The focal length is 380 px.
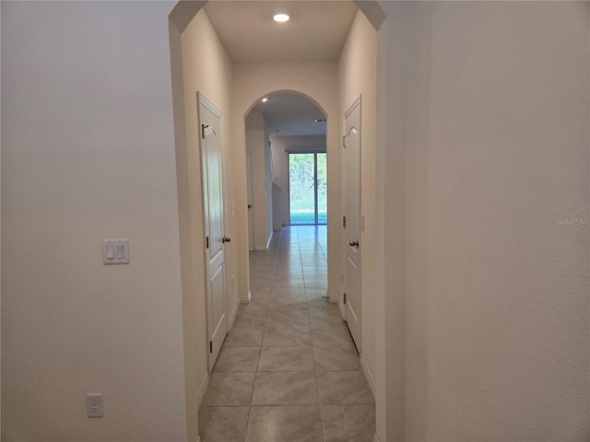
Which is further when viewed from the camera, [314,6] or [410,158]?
[314,6]

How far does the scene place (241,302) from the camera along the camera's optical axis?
175 inches

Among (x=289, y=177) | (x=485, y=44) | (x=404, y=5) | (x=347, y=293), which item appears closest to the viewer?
(x=485, y=44)

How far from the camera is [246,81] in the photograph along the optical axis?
13.4ft

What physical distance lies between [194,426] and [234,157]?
9.45 feet

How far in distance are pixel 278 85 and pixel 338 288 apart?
2.34m

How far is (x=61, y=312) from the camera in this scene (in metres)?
1.71

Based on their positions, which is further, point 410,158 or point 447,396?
point 410,158

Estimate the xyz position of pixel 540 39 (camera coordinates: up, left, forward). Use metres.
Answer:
(0.39, -0.53, 0.82)

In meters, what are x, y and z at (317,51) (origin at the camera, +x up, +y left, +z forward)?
(1.64, -0.22, 3.70)

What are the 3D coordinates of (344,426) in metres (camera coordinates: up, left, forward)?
(-1.18, -0.28, 2.20)

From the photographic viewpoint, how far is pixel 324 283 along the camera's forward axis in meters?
5.26

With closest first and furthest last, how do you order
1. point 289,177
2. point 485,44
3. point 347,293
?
point 485,44
point 347,293
point 289,177

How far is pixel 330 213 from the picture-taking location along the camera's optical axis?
439 centimetres

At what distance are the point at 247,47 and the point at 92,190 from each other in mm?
2459

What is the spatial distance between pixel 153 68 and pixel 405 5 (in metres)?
1.10

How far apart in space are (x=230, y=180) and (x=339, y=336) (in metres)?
1.86

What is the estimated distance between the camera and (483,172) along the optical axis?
106 cm

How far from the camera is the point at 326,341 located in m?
3.37

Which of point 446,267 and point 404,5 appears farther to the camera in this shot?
point 404,5

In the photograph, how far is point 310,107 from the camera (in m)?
6.70

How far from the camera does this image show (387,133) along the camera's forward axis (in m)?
1.69

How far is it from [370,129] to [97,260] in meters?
1.73
